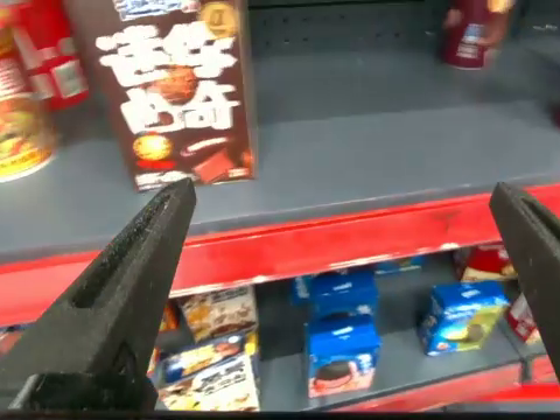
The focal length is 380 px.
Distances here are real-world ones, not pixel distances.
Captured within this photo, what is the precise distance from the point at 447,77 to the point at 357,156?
0.203m

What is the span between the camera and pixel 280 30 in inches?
18.69

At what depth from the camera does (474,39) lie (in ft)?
1.407

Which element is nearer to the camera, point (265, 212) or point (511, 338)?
point (265, 212)

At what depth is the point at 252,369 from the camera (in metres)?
0.480

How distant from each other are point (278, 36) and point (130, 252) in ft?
1.455

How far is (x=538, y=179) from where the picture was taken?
30.6 cm

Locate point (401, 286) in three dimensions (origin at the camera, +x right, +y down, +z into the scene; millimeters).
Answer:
(222, 139, 688)

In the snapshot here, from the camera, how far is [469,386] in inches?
23.78

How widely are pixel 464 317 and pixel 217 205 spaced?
17.27 inches

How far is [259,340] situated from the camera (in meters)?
0.623

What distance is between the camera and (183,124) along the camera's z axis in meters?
0.265

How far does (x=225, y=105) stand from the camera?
26.0cm

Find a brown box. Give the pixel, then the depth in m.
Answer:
[177,95], 0.251 m

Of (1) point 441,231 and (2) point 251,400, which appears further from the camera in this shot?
(2) point 251,400

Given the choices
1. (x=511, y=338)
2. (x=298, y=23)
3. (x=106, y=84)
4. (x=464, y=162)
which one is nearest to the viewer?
(x=106, y=84)

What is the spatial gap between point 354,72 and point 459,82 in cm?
12.1

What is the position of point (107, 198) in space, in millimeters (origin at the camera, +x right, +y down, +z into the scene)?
(-124, -8, 297)
